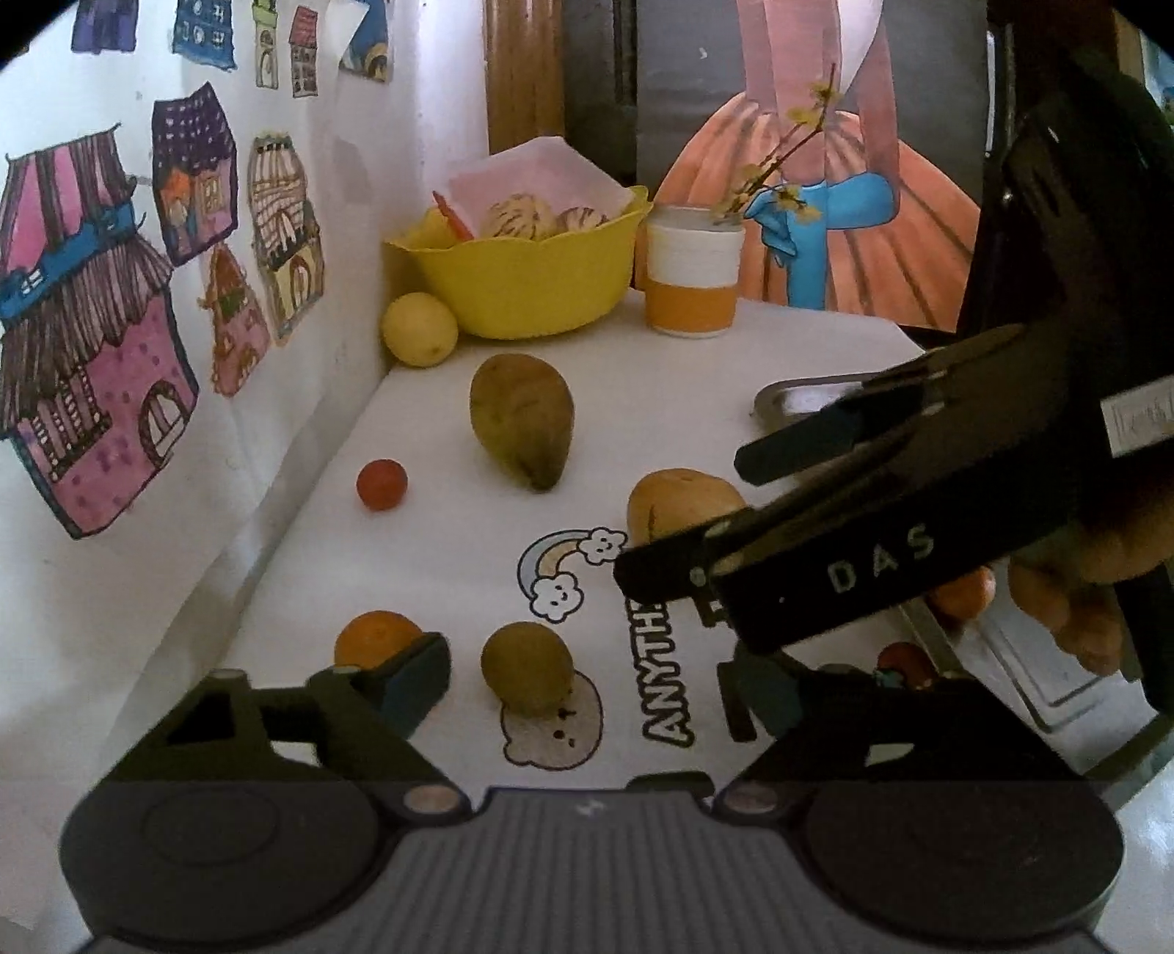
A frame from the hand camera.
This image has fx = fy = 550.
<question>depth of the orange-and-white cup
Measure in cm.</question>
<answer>38</answer>
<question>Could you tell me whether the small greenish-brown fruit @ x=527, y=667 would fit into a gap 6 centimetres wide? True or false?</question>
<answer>true</answer>
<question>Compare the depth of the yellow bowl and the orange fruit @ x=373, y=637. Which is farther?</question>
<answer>yellow bowl</answer>
